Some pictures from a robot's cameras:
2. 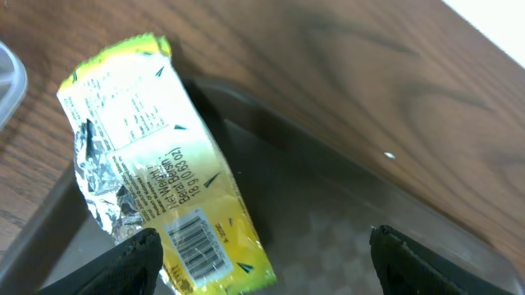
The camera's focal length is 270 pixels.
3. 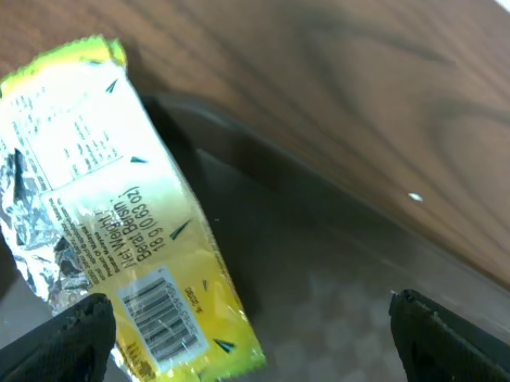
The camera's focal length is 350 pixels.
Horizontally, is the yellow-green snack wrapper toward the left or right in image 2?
left

